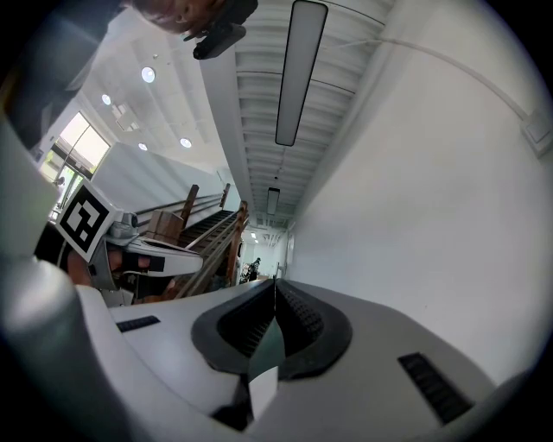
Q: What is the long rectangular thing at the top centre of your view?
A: A ceiling light
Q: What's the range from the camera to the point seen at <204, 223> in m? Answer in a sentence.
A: The distance from the camera to the point seen at <204, 223> is 3.47 metres.
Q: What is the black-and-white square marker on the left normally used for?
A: Letting cameras track position and orientation
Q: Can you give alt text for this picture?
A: A fisheye view from a gripper in a white-walled room with a corrugated ceiling and a long overhead light.
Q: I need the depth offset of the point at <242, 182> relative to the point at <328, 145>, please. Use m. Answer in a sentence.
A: Relative to the camera, the point at <242, 182> is deeper than the point at <328, 145> by 0.81 metres.
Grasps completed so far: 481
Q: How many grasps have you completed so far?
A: 481 grasps
